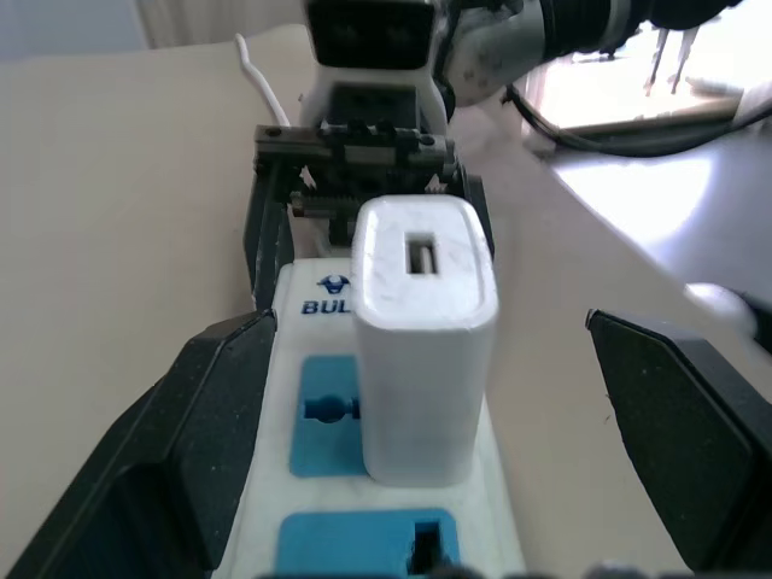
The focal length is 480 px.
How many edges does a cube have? A cube has twelve edges.
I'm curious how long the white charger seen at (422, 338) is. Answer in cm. 6.6
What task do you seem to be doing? Plugging in or unplugging a charger.
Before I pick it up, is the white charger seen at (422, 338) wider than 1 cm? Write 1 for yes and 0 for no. 1
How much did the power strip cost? I can't tell its price from a photo.
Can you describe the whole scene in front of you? Your two dark gripper fingers are open around a white power strip with blue socket panels, lying on a beige surface. A white charger with a port on its top stands on the strip. Behind it is another black and white robotic arm with a gripper, and there is a bright area in the background at the upper right.
